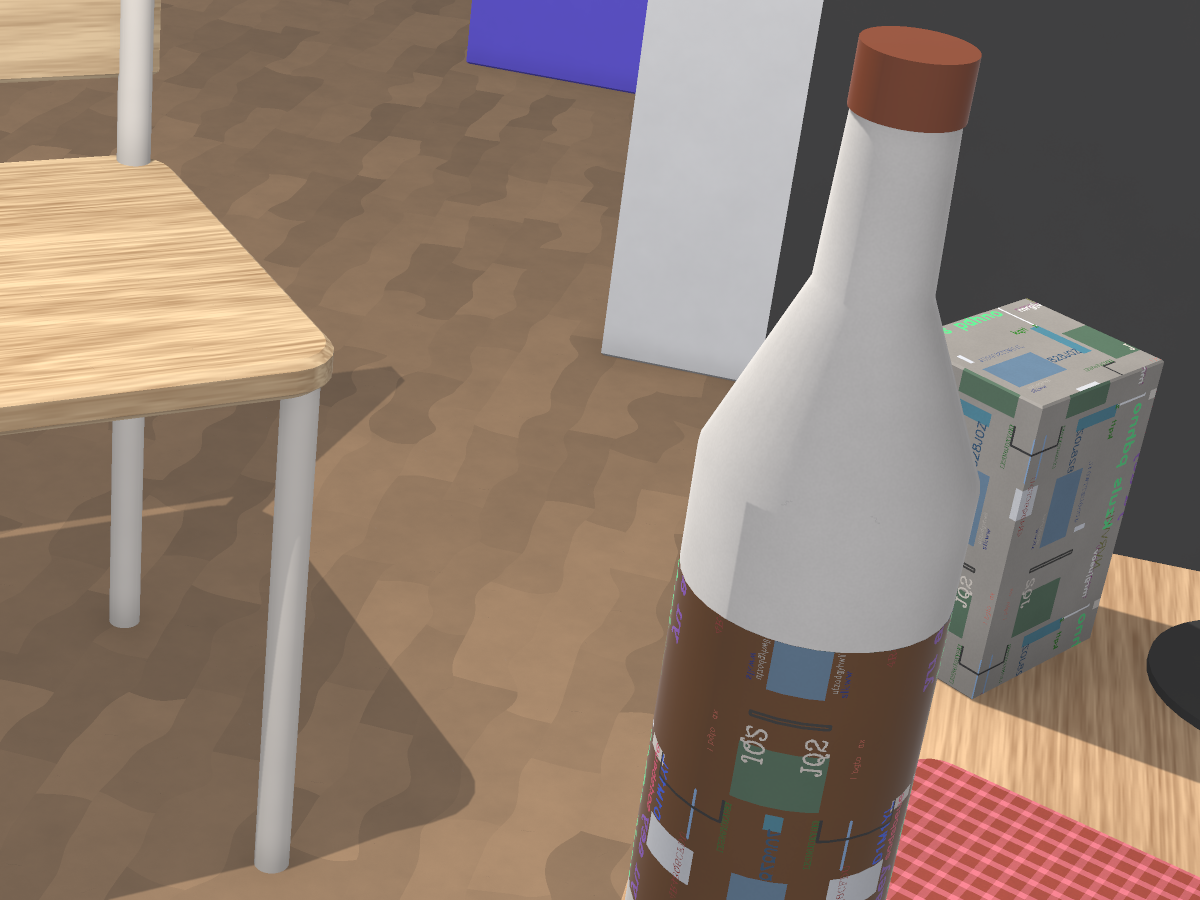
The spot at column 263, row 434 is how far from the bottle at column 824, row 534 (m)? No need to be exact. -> ~1.88 metres
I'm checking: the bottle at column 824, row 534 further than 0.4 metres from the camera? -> yes
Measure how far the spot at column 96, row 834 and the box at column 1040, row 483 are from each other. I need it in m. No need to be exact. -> ~1.14 metres
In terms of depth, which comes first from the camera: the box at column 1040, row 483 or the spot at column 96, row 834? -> the box at column 1040, row 483
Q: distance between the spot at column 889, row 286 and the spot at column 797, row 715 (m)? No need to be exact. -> ~0.12 metres
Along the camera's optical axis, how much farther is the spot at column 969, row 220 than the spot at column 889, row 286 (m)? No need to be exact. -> ~0.41 metres
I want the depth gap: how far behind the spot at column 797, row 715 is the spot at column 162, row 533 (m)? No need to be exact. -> ~1.59 metres
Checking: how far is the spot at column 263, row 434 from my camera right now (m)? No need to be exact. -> ~2.36 metres
